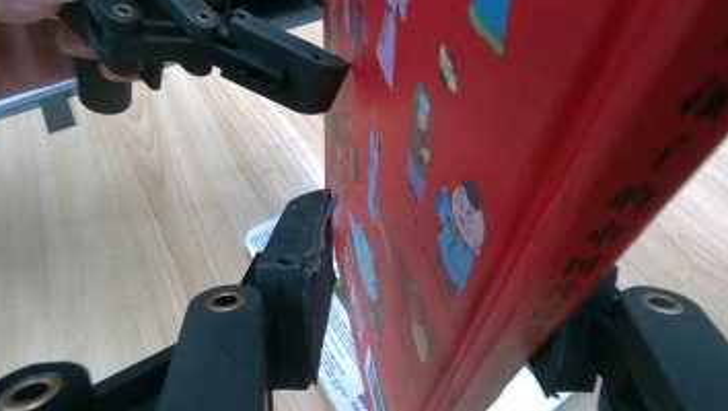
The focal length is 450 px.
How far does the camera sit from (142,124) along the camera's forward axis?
36.2 centimetres

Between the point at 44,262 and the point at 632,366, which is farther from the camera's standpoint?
the point at 44,262

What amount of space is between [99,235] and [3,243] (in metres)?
0.062

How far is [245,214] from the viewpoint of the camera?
0.304 meters

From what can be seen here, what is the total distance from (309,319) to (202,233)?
9.50 inches

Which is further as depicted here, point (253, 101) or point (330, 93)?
point (253, 101)

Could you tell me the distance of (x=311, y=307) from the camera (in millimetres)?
76

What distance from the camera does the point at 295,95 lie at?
0.152 m

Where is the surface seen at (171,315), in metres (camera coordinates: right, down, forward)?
(-0.111, 0.064, 0.262)

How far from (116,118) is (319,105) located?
286mm

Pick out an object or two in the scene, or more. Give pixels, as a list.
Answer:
- red book (517, 105)

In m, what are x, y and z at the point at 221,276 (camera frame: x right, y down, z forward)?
(-0.087, 0.043, 0.277)

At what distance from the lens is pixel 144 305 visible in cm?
26.7

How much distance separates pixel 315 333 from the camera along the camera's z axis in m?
0.079

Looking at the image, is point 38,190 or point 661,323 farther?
point 38,190

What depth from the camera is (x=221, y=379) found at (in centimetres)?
5.4

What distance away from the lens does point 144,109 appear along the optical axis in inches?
14.71

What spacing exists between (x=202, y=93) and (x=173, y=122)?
0.039m
